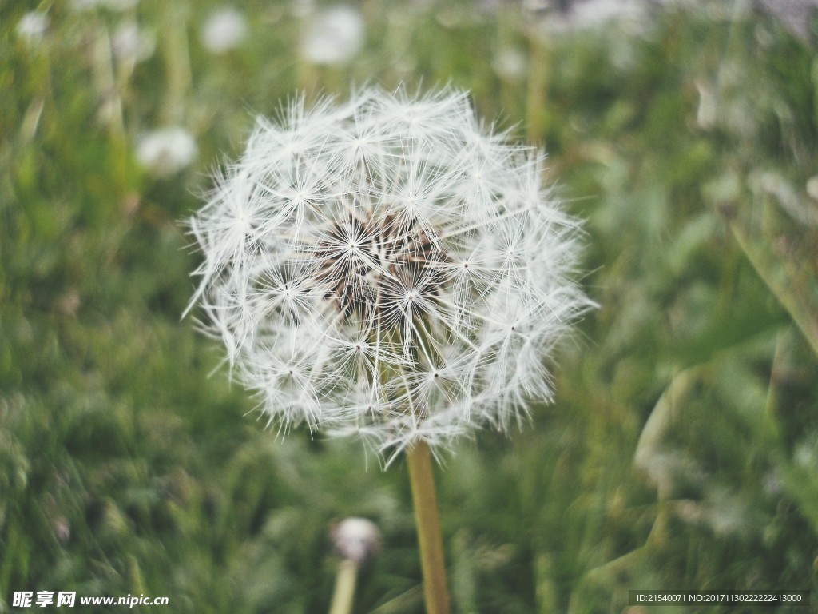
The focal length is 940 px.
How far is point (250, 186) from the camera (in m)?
0.115
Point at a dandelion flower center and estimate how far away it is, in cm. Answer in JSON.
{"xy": [379, 267], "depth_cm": 10.3}
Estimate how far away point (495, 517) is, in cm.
14.1
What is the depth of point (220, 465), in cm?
15.0
